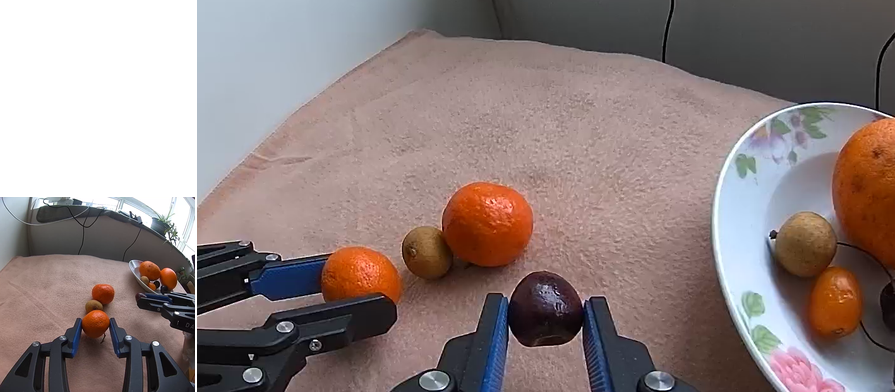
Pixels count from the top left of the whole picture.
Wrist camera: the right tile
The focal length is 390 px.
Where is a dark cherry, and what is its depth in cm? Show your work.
Location: (545, 309)
Edge pixels: (545, 271), (545, 346)
Span in the image = 346 - 271 = 75 px
Physical span ≈ 2.4 cm
Distance = focal length · physical span / span in the image = 390 · 2.4 / 75 = 12.5 cm
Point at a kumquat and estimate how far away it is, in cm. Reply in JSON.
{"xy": [836, 301], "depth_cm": 10.8}
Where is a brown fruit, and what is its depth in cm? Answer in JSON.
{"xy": [805, 244], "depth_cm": 12.3}
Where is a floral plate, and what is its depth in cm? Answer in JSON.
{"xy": [747, 214], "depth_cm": 14.2}
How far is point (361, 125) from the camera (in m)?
0.298
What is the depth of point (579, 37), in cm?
45.3
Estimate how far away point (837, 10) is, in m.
0.239
